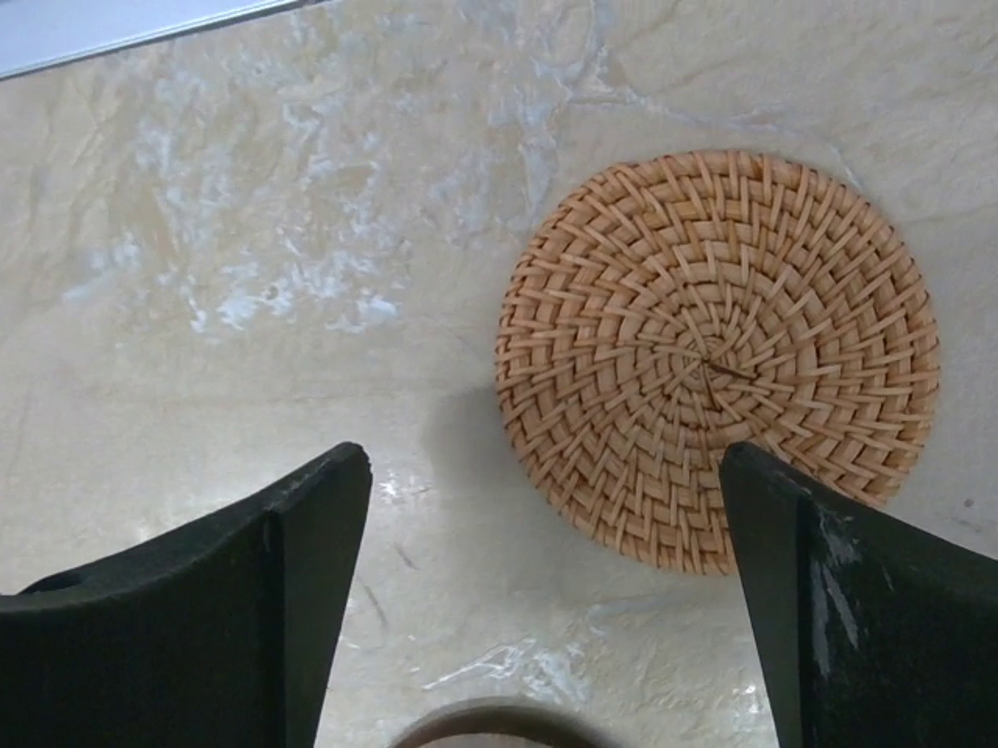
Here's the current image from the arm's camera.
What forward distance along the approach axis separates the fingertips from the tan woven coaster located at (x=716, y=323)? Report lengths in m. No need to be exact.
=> approx. 0.03 m
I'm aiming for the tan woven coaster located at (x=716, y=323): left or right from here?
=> right
